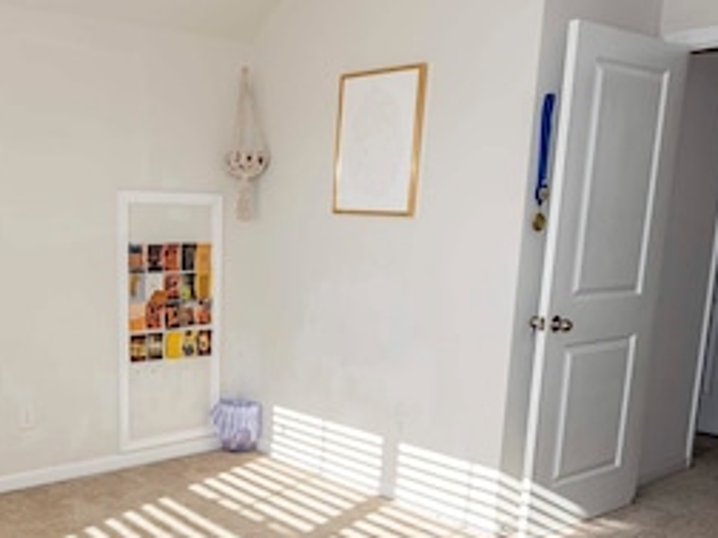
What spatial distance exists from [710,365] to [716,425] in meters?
0.37

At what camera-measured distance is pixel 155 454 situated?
14.1ft

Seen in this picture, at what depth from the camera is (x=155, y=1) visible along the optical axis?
4.01m

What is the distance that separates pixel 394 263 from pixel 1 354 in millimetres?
1851

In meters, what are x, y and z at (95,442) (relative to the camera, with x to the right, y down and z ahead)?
(-1.33, 0.87, 4.03)

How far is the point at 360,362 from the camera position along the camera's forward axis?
13.6 feet

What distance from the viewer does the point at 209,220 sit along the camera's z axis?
14.8 ft

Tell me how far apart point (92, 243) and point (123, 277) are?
24 centimetres

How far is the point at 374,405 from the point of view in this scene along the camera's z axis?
13.3ft

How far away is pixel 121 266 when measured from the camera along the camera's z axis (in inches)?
161

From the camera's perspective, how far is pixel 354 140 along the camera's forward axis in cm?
412

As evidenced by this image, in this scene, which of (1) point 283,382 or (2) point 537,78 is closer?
(2) point 537,78

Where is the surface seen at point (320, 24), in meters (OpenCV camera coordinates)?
(-0.22, -1.15, 4.28)

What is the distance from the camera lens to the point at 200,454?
450cm

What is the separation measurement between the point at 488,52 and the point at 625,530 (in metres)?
2.08

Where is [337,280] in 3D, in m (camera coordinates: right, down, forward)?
(-0.13, 0.07, 4.22)

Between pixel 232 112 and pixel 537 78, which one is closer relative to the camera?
pixel 537 78

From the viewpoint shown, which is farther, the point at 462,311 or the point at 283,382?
the point at 283,382

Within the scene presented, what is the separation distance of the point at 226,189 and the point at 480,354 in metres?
1.70

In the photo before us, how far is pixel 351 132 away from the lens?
414 cm

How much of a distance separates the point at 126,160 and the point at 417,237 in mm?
1449
